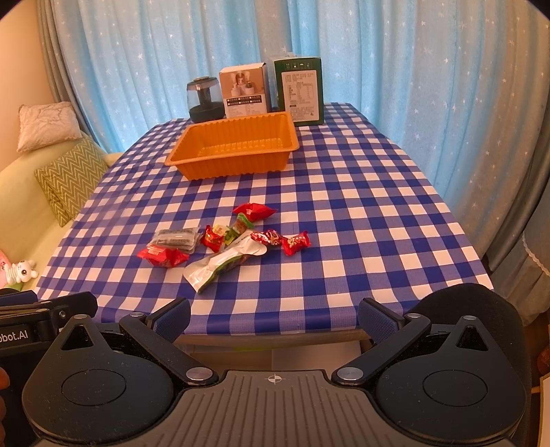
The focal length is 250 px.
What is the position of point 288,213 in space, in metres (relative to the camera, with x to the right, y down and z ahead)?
(0.023, -0.041, 0.425)

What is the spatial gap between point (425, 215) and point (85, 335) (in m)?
0.459

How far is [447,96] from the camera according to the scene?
71.1 centimetres

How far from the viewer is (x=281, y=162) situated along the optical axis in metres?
0.505

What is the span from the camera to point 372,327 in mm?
106

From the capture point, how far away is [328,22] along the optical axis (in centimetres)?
66.1

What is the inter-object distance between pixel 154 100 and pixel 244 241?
1.159 meters

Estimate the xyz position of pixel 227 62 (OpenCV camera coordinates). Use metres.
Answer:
(-0.199, -0.739, 0.888)

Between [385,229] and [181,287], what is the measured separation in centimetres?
31.4

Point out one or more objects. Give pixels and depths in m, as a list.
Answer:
- table [361, 206]: 0.419 m

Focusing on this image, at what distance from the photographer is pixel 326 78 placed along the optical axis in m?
0.832

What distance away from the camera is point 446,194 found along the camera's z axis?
1057 millimetres

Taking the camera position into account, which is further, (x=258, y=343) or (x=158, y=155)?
(x=158, y=155)

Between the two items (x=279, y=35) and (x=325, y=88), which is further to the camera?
(x=325, y=88)

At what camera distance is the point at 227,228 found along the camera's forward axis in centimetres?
39.5

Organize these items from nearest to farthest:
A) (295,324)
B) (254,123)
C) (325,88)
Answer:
(295,324)
(254,123)
(325,88)

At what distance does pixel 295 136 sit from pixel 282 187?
119 mm

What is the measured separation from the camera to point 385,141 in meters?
0.589
